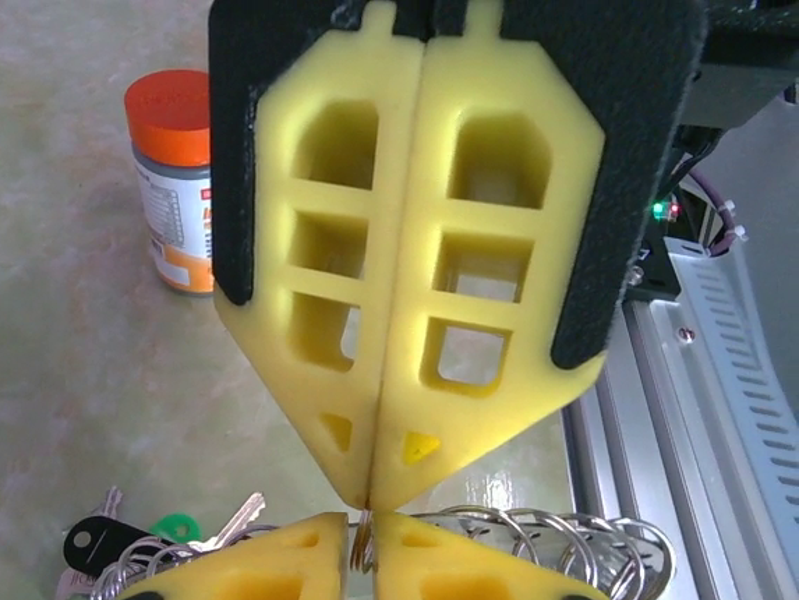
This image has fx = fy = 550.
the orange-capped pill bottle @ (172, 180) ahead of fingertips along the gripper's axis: 18.2 cm
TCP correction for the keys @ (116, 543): left: 9.7 cm; down: 10.7 cm
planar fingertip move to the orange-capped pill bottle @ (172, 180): left: 8.7 cm; up: 1.1 cm
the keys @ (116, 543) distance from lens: 21.8 cm
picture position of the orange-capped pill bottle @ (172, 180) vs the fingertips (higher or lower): higher
